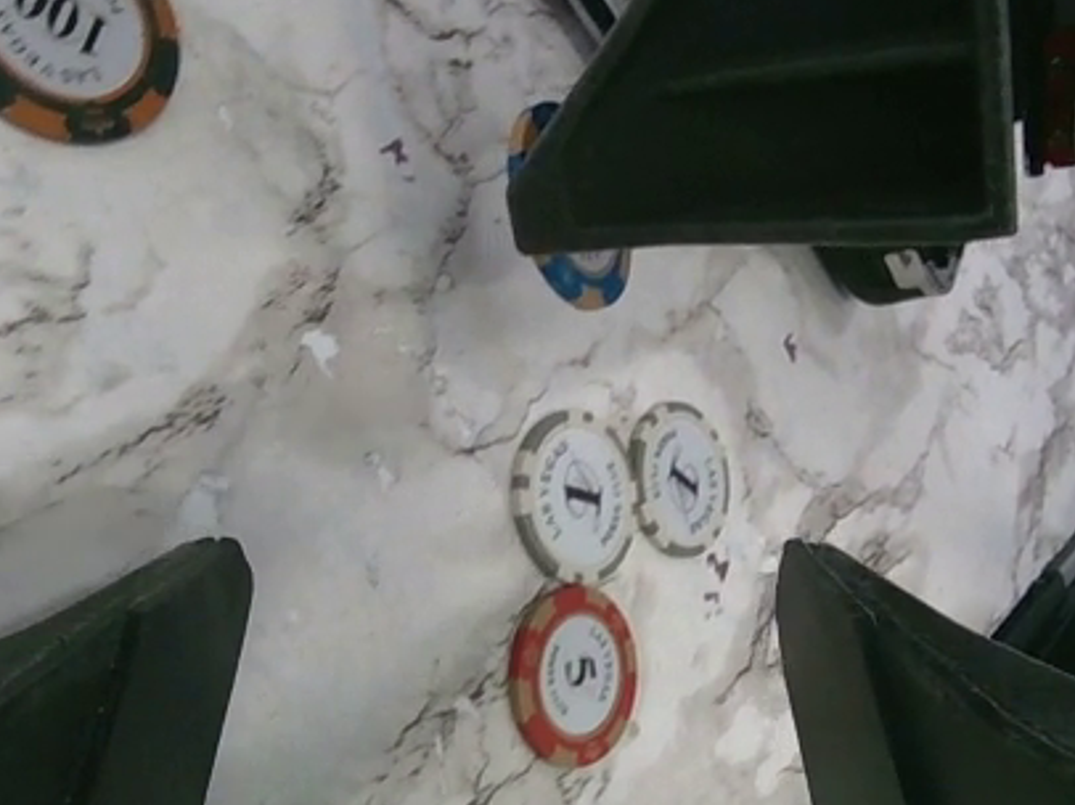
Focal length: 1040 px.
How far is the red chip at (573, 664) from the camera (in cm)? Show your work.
Actual size ≈ 3.9 cm
Edge pixels: (573, 586), (573, 766)
Size in pixels = 766 - 586 = 180 px
Distance = focal length · actual size / size in pixels = 1040 · 3.9 / 180 = 22.5 cm
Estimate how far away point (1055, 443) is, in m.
0.492
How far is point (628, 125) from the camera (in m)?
0.160
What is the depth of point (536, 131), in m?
0.188
